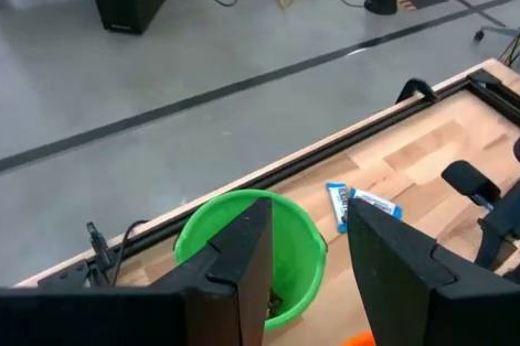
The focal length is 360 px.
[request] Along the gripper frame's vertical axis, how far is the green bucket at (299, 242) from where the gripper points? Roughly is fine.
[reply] Move 207 millimeters down.
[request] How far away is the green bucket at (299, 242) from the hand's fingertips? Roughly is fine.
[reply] Distance from the fingertips to the green bucket at (299, 242): 355 millimeters.
